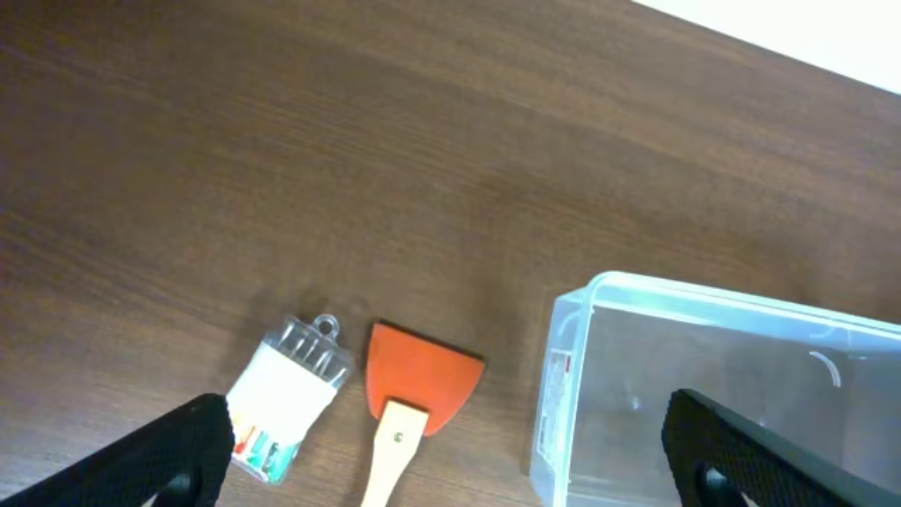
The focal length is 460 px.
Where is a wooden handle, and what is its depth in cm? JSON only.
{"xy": [401, 427], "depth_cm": 35.4}
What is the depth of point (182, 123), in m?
0.387
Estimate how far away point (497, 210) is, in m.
0.407
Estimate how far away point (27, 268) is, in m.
0.355
